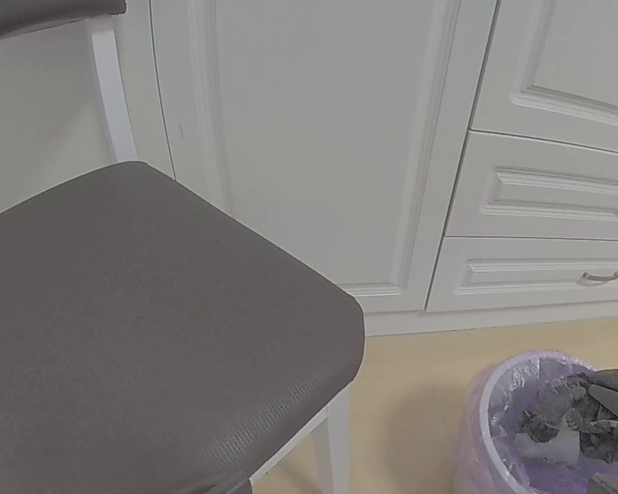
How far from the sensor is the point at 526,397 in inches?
15.42

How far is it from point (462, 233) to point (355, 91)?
0.29 meters

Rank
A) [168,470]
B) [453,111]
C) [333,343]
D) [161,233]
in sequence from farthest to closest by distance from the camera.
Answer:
[453,111], [161,233], [333,343], [168,470]

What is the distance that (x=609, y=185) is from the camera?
0.50m

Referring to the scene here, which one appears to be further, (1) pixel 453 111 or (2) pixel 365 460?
(2) pixel 365 460

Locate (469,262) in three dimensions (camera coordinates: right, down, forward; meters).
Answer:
(0.282, 0.023, 0.615)

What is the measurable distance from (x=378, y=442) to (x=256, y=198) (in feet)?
1.42

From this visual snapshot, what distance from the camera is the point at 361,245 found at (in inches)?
23.42

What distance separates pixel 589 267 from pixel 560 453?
481 millimetres

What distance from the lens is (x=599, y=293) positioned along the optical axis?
0.67 meters

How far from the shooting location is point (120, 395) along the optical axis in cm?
17.7

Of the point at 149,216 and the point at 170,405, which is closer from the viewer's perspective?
the point at 170,405

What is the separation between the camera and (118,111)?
0.41 m

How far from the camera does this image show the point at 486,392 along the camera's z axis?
0.37 metres

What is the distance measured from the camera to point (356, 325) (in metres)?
0.21

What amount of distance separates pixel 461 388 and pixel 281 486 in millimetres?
372

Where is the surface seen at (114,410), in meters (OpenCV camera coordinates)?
(-0.100, 0.076, 0.170)

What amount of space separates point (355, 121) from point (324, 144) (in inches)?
2.00

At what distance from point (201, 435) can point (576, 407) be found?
1.235 feet

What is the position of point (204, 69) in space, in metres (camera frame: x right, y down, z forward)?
(-0.131, -0.210, 0.438)

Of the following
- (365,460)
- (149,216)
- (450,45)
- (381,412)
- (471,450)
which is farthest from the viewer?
(381,412)

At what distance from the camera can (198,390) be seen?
179 millimetres

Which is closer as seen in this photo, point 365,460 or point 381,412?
point 365,460
